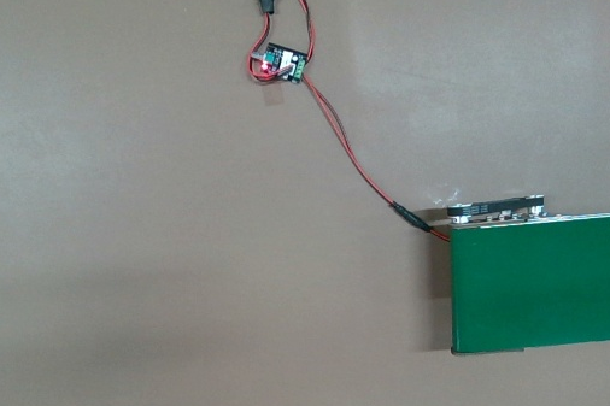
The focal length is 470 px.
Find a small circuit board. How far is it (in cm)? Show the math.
Pixel: (288, 62)
Endpoints: (263, 57), (303, 69)
Size in the image = √((303 - 263)² + (69 - 57)²) = 42 px
Physical size ≈ 5.0 cm
Depth = focal length × physical size / size in the image = 470 × 5.0 / 42 = 56.0 cm
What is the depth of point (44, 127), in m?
0.581
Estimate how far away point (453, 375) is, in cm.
62.9
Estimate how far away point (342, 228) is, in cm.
59.7
